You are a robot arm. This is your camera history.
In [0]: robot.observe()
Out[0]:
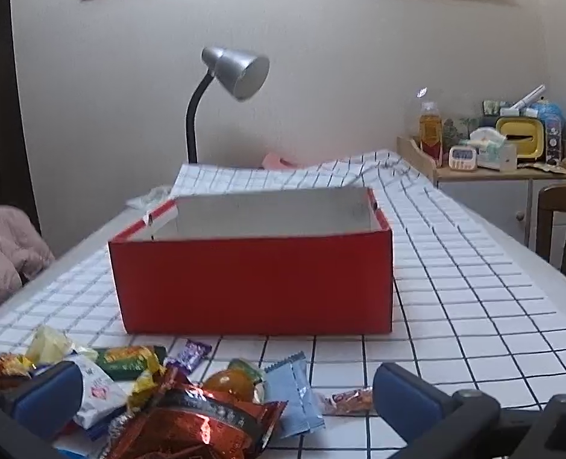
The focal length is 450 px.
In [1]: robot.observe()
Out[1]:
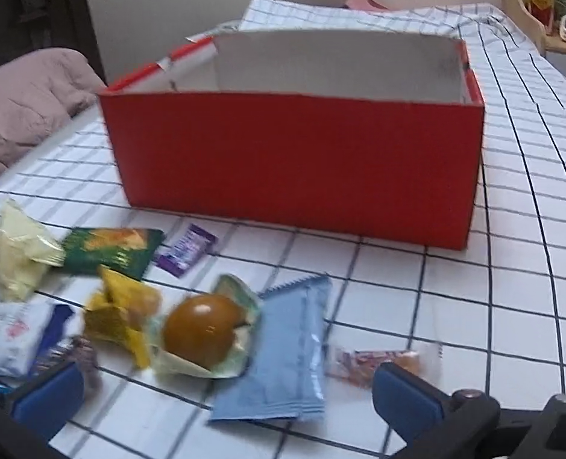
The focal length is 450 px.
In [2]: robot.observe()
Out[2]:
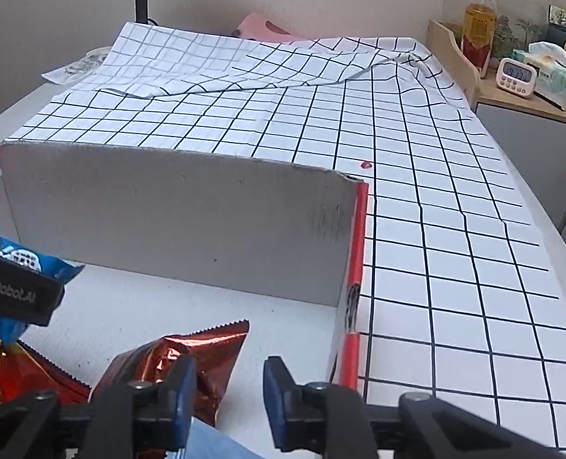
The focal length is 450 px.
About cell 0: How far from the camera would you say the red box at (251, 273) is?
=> roughly 0.42 metres
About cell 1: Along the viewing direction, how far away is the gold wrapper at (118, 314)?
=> roughly 0.22 metres
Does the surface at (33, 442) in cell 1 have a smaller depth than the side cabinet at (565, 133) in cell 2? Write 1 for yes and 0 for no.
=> 1
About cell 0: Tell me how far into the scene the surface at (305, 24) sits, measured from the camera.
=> roughly 1.31 metres
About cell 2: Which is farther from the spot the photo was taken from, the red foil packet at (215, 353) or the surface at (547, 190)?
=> the surface at (547, 190)
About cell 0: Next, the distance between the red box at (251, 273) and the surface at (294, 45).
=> roughly 1.10 metres
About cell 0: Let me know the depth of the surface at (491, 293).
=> roughly 0.49 metres
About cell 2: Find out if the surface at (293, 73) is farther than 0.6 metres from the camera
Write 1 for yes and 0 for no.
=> 1
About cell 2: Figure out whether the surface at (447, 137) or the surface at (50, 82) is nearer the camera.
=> the surface at (447, 137)
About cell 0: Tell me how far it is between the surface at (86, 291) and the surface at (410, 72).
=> roughly 1.18 metres
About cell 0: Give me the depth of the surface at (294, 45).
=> roughly 1.32 metres
